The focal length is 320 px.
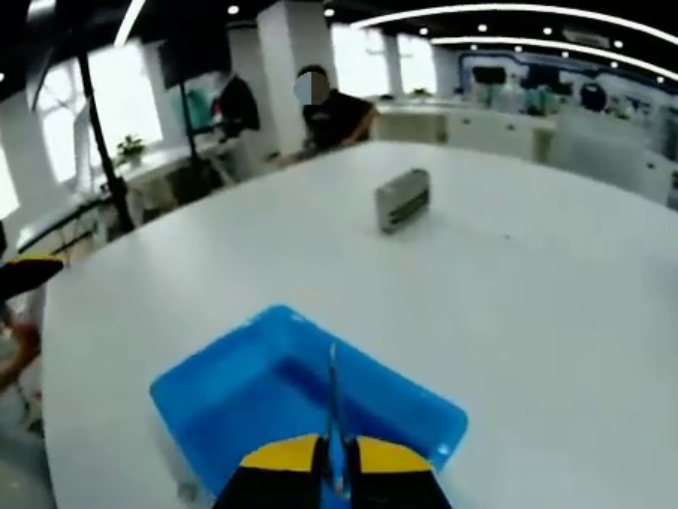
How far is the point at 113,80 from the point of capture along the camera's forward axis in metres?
2.666

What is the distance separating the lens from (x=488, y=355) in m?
0.235

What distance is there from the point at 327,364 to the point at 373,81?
568.4cm

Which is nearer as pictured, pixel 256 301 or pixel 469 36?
pixel 256 301

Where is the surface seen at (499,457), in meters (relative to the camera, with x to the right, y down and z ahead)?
(0.106, 0.128, 0.155)

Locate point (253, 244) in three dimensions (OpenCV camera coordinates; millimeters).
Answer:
(-130, -16, 471)

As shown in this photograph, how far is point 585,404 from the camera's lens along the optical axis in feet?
0.554

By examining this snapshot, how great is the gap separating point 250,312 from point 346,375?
0.524 ft

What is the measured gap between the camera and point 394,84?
206.88 inches

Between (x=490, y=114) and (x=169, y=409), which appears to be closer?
(x=169, y=409)

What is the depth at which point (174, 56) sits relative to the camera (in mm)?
1389

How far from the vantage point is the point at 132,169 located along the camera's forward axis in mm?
2114

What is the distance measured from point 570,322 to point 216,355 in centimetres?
32.3

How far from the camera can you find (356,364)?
0.186 metres

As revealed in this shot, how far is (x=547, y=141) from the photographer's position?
215.3 cm

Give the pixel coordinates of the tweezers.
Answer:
(333, 403)

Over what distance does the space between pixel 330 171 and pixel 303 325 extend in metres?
0.651
